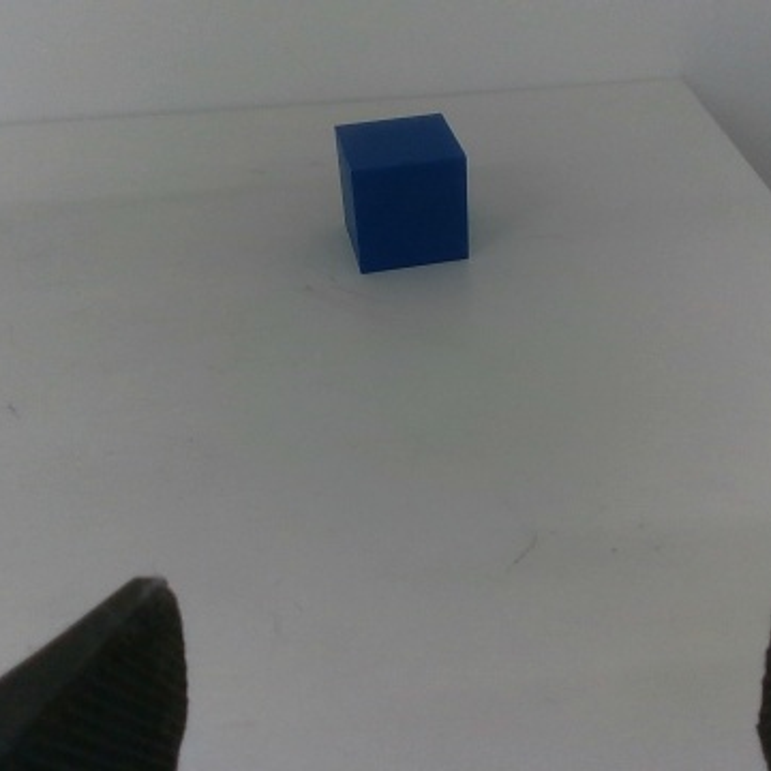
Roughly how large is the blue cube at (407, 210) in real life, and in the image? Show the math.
True size ≈ 7.0 cm
Edge pixels: (396, 118), (415, 266)
Apparent size = sqrt((415 - 396)^2 + (266 - 118)^2) = 149 px
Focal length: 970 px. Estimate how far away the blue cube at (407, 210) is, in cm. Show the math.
Depth = focal length * true size / apparent size = 970 * 7.0 / 149 = 45.6 cm
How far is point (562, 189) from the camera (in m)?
0.51
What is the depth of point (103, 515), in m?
0.33
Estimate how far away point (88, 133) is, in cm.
59.4
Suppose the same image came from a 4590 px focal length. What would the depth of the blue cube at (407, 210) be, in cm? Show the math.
Depth = focal length * true size / apparent size = 4590 * 7.0 / 149 = 215.6 cm
